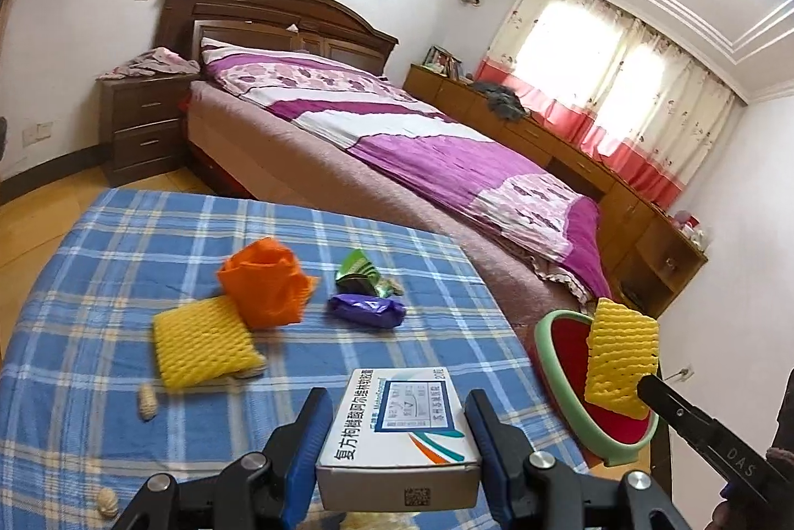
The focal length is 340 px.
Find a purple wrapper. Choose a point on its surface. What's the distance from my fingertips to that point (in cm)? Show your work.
Where the fingertips would meet: at (402, 397), depth ~ 13.1 cm
Purple wrapper: at (352, 306), depth ~ 32.2 cm
Forward = object depth - fingertip depth = 32.2 - 13.1 = 19.1 cm
Right of the fingertips ~ -4.8 cm
Down from the fingertips ~ -3.7 cm
Straight-line distance = sqrt(forward**2 + right**2 + down**2) = sqrt(19.1**2 + (-4.8)**2 + (-3.7)**2) = 20.0 cm
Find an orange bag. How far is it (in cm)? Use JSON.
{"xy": [267, 284], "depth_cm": 24.5}
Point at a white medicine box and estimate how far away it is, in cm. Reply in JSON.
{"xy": [398, 446], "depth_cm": 9.5}
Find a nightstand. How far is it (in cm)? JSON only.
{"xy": [142, 127], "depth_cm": 101.7}
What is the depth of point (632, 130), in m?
2.335
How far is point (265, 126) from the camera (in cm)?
100.4
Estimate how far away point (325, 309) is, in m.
0.331
